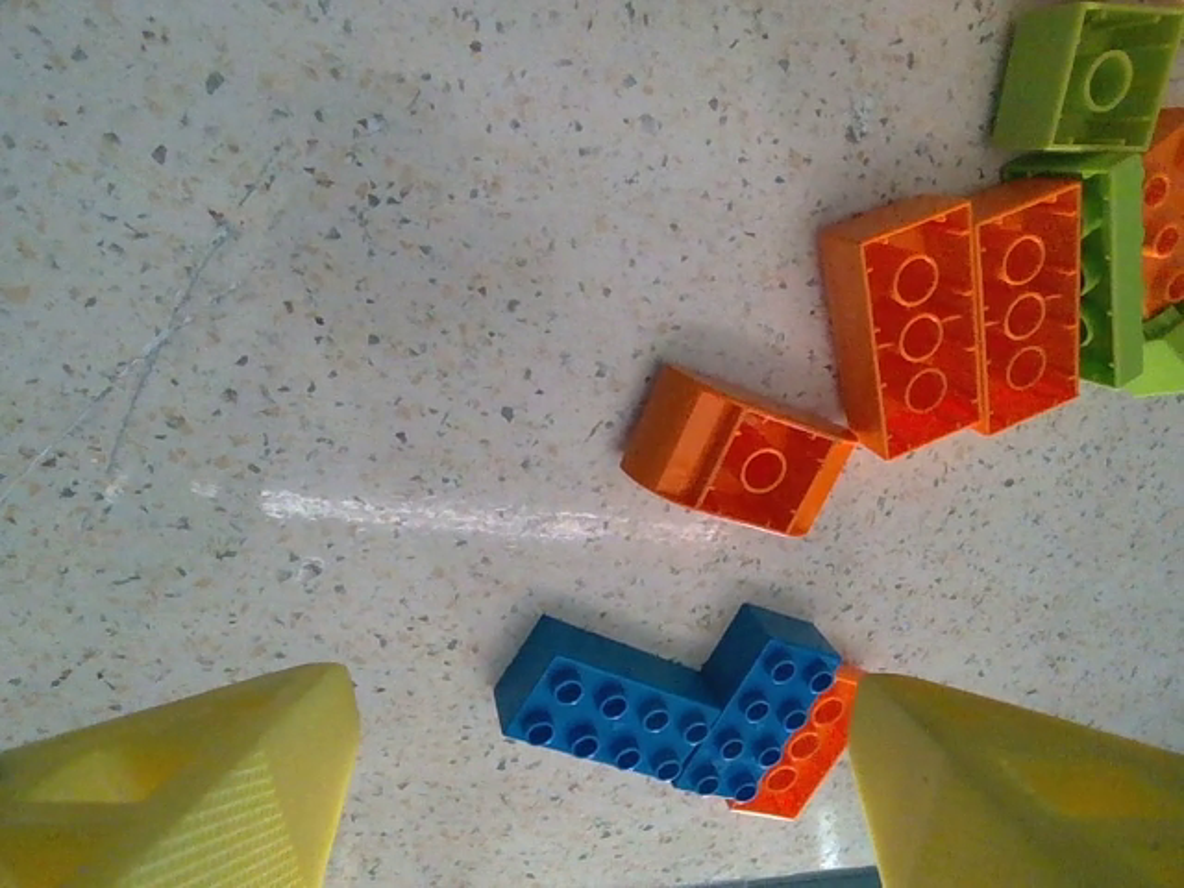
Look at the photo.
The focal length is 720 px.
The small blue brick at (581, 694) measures 3 cm across.
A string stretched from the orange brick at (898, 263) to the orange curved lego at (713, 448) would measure 6 cm.
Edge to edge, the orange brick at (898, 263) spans 4 cm.
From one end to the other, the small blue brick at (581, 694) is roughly 7 cm.
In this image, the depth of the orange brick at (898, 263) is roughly 18 cm.
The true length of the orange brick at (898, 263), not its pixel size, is 6 cm.
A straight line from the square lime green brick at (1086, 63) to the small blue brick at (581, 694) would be 21 cm long.
